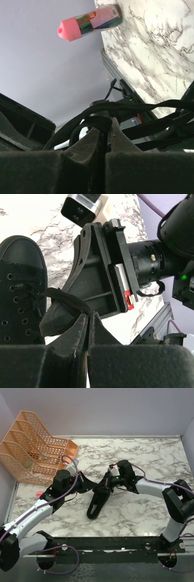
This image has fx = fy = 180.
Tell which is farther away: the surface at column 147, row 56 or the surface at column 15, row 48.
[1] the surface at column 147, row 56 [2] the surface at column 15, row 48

[2] the surface at column 15, row 48

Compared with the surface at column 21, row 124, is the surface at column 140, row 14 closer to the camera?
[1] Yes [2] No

[2] No

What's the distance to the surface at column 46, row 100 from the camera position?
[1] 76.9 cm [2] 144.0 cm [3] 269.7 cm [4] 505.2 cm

[1] 76.9 cm

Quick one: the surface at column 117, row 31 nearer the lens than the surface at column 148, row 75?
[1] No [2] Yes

[1] No

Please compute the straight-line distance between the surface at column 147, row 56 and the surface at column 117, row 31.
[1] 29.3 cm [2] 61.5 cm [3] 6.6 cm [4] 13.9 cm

[4] 13.9 cm

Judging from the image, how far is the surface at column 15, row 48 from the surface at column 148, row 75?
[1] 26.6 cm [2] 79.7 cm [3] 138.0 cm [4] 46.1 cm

[4] 46.1 cm

